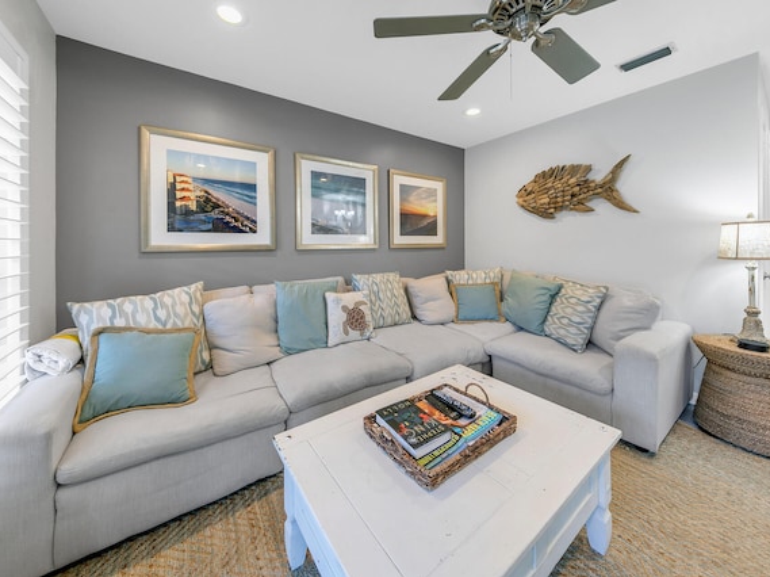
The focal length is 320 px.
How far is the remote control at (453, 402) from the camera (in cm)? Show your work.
Edge pixels: (432, 390), (473, 417)
Physical size across the line of sight ≈ 20.6 cm
Apparent size = √((473 − 432)² + (417 − 390)²) = 49 px
Depth = focal length × physical size / apparent size = 320 × 20.6 / 49 = 134.5 cm
